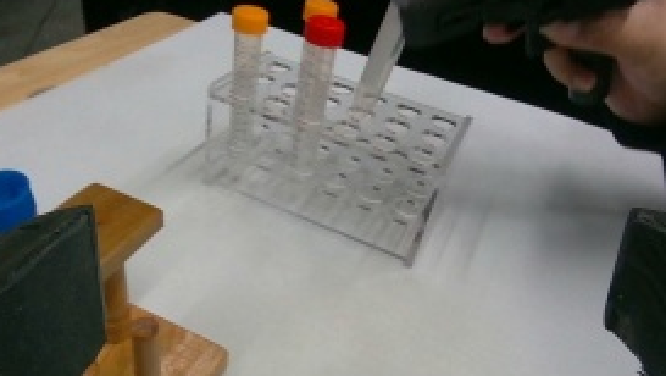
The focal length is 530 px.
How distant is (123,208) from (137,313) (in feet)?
0.230

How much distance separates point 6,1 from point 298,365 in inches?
96.91

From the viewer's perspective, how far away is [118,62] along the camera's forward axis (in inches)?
19.58

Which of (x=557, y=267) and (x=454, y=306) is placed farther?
(x=557, y=267)

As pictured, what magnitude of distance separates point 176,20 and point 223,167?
0.370 m

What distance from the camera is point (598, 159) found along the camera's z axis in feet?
1.608

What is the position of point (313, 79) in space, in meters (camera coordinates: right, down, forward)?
(-0.012, -0.062, 0.308)

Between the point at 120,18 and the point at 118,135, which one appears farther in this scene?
the point at 120,18

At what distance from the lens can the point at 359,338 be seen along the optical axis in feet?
0.924

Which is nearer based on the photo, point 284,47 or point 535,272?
point 535,272

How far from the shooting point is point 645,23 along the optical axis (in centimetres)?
29.0

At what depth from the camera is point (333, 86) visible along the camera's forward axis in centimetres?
37.2

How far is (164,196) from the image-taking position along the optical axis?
0.350 meters

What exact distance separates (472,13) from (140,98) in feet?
0.951

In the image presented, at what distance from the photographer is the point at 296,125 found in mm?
320

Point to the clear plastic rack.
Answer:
(374,181)

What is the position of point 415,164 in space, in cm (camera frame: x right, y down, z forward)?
(4.6, -1.3, 30.2)

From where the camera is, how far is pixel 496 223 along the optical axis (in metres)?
0.385
